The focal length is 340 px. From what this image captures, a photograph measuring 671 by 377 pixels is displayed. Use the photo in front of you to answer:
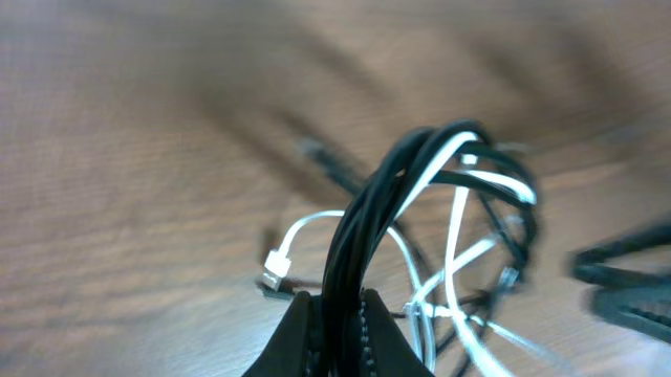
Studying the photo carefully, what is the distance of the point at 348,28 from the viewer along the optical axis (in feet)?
1.02

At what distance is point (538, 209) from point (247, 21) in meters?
0.33

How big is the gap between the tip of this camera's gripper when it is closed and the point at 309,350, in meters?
0.02

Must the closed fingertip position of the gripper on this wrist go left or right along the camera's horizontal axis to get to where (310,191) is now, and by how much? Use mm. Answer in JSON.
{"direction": "left", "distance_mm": 22}

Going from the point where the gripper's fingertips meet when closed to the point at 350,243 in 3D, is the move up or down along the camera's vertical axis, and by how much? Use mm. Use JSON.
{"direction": "up", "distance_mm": 19}

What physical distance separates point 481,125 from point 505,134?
0.095ft

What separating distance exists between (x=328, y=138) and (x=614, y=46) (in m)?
0.37

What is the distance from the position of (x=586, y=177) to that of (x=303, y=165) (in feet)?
0.99

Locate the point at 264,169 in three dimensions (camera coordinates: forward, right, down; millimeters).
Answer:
(275, -59, -16)

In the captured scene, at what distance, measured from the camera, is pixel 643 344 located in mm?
349

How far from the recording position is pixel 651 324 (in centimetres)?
16.4

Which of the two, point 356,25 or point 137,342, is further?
point 356,25

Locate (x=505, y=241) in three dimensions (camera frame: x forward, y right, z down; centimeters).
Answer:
(32.4, 16.0, 5.0)

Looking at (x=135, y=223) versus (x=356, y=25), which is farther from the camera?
(x=356, y=25)

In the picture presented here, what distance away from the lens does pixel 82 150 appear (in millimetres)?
244

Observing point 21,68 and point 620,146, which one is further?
point 620,146

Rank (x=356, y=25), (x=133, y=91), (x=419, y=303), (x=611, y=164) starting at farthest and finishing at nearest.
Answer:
(x=611, y=164), (x=356, y=25), (x=419, y=303), (x=133, y=91)

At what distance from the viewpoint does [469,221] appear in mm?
317

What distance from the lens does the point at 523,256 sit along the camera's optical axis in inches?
12.86

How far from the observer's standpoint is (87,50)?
0.25 meters

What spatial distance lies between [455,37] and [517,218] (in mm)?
191

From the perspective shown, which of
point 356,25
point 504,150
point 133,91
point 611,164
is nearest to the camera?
point 133,91

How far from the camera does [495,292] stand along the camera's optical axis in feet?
1.03

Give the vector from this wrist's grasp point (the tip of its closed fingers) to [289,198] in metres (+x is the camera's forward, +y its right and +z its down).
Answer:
(0.182, -0.038, -0.026)

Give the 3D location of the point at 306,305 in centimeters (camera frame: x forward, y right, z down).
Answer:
(8.2, -0.8, 2.8)

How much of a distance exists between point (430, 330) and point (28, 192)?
323 millimetres

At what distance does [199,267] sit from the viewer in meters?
0.25
